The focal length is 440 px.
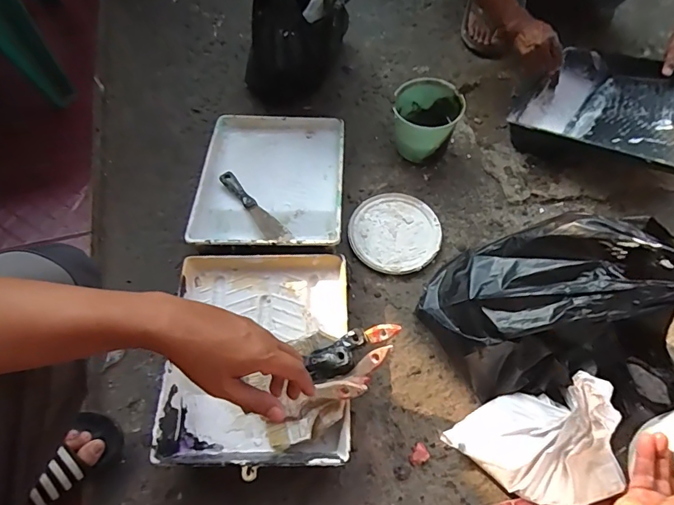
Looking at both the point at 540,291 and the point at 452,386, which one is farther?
the point at 452,386

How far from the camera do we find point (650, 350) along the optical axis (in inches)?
25.65

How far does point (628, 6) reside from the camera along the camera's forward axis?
1.256 metres

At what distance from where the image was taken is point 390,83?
1104 millimetres

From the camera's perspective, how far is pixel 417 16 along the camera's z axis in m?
1.229

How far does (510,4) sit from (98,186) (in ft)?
3.305

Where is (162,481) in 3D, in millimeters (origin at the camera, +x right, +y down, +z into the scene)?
(-282, 370, 704)

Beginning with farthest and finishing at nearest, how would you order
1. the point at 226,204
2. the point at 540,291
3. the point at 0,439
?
the point at 226,204 > the point at 540,291 > the point at 0,439

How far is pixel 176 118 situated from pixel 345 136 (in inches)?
18.49

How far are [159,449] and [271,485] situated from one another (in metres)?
0.181

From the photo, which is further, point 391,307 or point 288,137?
point 288,137

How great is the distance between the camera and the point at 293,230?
897 mm

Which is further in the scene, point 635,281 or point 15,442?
point 635,281

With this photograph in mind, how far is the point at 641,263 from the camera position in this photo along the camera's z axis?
1.961 ft

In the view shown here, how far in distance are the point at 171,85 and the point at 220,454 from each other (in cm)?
96.1

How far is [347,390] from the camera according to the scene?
628 millimetres

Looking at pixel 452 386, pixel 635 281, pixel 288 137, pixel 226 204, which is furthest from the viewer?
pixel 288 137

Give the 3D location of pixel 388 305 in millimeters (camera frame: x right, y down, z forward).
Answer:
(96, 98, 819)

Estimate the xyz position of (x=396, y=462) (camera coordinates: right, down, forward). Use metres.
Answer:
(0.093, 0.333, 0.693)

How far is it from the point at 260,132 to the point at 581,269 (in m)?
0.721

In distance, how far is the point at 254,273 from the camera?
0.819 metres

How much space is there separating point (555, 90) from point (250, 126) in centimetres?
69.7

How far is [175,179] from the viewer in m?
1.011
